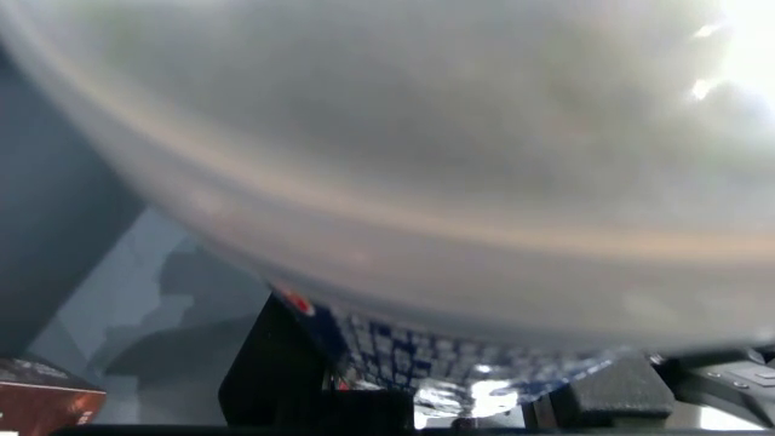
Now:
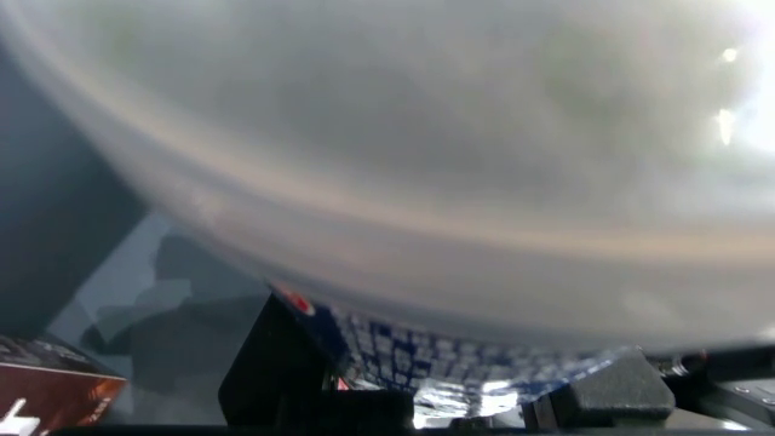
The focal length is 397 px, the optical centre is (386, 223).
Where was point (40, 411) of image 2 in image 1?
[18, 424]
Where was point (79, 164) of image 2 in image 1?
[57, 188]
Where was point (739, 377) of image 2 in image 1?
[710, 363]
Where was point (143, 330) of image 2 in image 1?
[123, 344]
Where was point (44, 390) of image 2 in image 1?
[19, 405]
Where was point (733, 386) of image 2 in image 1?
[705, 372]
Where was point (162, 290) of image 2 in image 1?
[141, 305]
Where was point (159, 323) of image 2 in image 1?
[138, 337]
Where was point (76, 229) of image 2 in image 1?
[56, 251]
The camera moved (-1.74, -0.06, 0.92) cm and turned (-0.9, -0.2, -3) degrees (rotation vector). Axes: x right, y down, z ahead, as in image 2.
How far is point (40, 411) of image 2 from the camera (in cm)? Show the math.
In image 1: (18, 424)
Lens distortion: small
Without the rotation = (18, 424) rotated by (0.9, 0.2, 3) degrees = (14, 396)
Disparity in x = 14 − 40 = -26 px
Pixels from centre = 14 − 386 = -372 px
Depth = (focal length × move right − pixels from centre × move ahead) ÷ disparity = (397 × (-1.74) − (-372) × 0.92) ÷ (-26) = (-690.78 − (-342.24)) ÷ (-26) = -348.54 ÷ (-26) = 13.4 cm
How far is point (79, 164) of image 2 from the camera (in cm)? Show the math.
In image 1: (57, 188)
Lens distortion: small
Without the rotation = (57, 188) rotated by (0.9, 0.2, 3) degrees = (61, 165)
Disparity in x = 61 − 79 = -18 px
Pixels from centre = 61 − 386 = -325 px
Depth = (focal length × move right − pixels from centre × move ahead) ÷ disparity = (397 × (-1.74) − (-325) × 0.92) ÷ (-18) = (-690.78 − (-299)) ÷ (-18) = -391.78 ÷ (-18) = 21.8 cm
